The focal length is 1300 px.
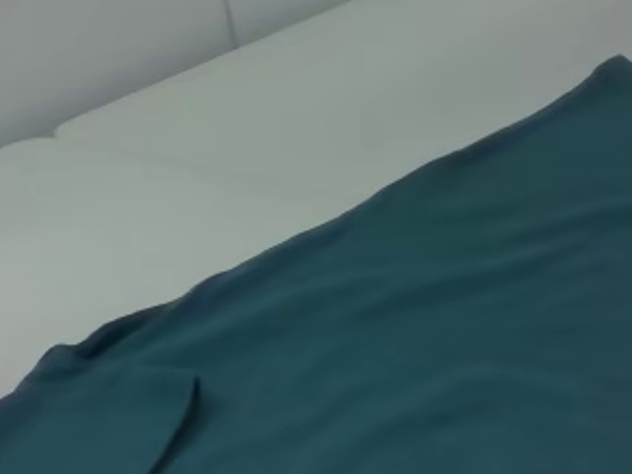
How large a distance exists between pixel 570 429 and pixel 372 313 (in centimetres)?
13.5

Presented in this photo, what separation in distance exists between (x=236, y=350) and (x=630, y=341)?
0.549 feet

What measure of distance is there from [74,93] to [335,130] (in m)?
0.27

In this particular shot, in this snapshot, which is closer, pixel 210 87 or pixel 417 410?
pixel 417 410

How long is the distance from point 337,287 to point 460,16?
0.48 m

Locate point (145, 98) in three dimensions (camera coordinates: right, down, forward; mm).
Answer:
(-134, -109, 1015)

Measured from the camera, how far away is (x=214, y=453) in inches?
19.95

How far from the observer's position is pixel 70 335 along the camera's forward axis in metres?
0.64

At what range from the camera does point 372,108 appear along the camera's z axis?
2.868 feet

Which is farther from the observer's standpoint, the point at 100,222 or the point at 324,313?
the point at 100,222

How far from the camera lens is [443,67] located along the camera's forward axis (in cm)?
92.4

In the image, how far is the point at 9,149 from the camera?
959 mm

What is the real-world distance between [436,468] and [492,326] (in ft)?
0.35

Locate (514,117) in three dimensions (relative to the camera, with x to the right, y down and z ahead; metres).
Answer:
(0.119, -0.073, 0.796)

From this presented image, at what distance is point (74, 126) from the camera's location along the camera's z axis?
98.6 centimetres

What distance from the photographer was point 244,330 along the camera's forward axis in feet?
1.96

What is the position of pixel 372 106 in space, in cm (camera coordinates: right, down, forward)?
(3.8, -8.8, 87.9)

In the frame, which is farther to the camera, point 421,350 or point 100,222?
point 100,222

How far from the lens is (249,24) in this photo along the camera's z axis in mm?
1120

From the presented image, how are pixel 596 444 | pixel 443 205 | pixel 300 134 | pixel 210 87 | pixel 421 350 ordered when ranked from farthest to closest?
pixel 210 87 → pixel 300 134 → pixel 443 205 → pixel 421 350 → pixel 596 444

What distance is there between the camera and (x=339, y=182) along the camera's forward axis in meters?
0.76

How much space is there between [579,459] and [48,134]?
2.119 feet

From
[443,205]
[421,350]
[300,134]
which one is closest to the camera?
[421,350]
